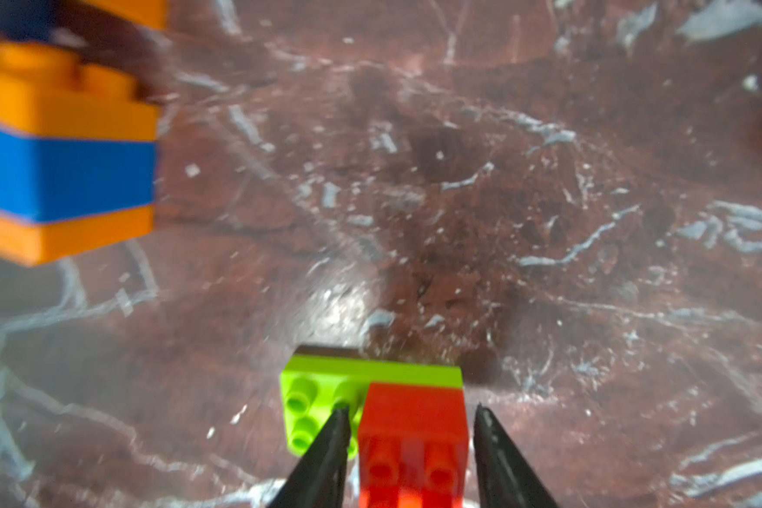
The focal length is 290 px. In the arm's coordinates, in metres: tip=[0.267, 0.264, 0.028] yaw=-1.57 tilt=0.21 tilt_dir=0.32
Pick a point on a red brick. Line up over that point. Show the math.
Red brick: at (413, 433)
Going straight down, the gripper lands at: (411, 422)
Offset right in the image ≈ 0.002 m
Offset up in the image ≈ 0.008 m, ignoring height (the point only appears below the landing spot because of the viewpoint)
Image right, in the arm's axes = (cos(yaw), sin(yaw)) = (cos(-1.57), sin(-1.57)) = (0.001, -1.000)
Image up, in the arm's axes = (-sin(yaw), cos(yaw)) = (1.000, 0.001)
Move = offset right × image right + offset up × image up = 0.002 × (0.001, -1.000) + 0.008 × (1.000, 0.001) = (0.008, -0.002) m
Target = tip + move = (0.267, 0.264) + (0.008, -0.002) = (0.275, 0.262) m
Distance to move = √(0.008² + (-0.002)²) = 0.008 m
Lined up before the move (within 0.02 m)? 0.008 < 0.02, so yes
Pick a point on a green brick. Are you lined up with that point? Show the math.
Green brick: at (311, 396)
Going straight down, the gripper lands at: (411, 422)
Offset right in the image ≈ -0.035 m
Offset up in the image ≈ 0.004 m
Image right, in the arm's axes = (cos(yaw), sin(yaw)) = (cos(-1.57), sin(-1.57)) = (0.001, -1.000)
Image up, in the arm's axes = (-sin(yaw), cos(yaw)) = (1.000, 0.001)
Move = offset right × image right + offset up × image up = -0.035 × (0.001, -1.000) + 0.004 × (1.000, 0.001) = (0.004, 0.035) m
Target = tip + move = (0.267, 0.264) + (0.004, 0.035) = (0.271, 0.299) m
Distance to move = √(0.004² + 0.035²) = 0.035 m
Lined up (within 0.02 m)? 0.035 ≥ 0.02, so no
